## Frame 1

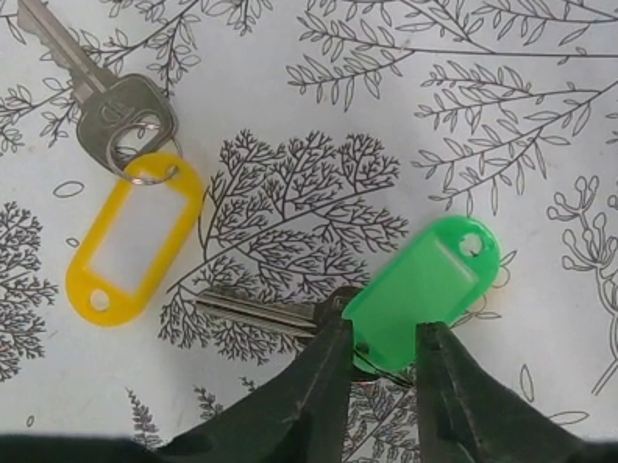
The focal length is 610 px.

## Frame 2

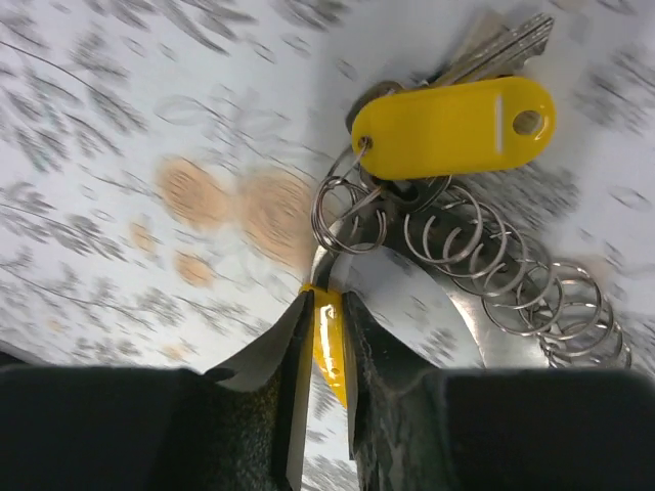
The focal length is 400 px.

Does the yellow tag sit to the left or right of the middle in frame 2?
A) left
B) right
B) right
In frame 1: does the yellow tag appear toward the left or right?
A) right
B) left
B) left
